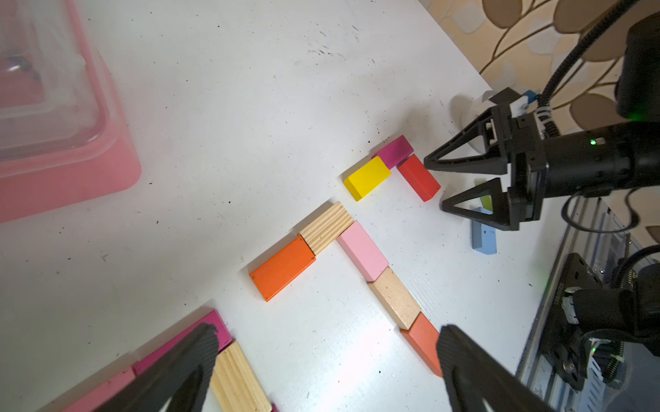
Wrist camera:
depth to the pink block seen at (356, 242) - 255 millimetres
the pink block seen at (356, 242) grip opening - 32 millimetres
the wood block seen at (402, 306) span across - 31 millimetres
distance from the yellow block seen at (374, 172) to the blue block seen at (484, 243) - 186 millimetres
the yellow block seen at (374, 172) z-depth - 294 millimetres
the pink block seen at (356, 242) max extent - 59 millimetres
